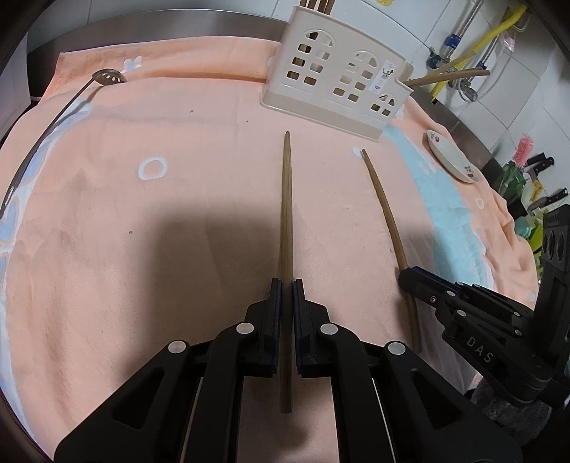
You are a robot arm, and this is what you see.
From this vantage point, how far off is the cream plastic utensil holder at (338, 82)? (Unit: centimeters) About 22.0 centimeters
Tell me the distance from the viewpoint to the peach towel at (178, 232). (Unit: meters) About 0.124 meters
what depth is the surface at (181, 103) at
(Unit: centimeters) About 19.7 centimeters
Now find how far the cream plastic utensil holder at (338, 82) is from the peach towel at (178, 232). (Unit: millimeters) About 244 millimeters
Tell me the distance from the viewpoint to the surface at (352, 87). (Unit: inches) About 8.8 inches
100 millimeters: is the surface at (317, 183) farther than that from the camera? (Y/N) Y
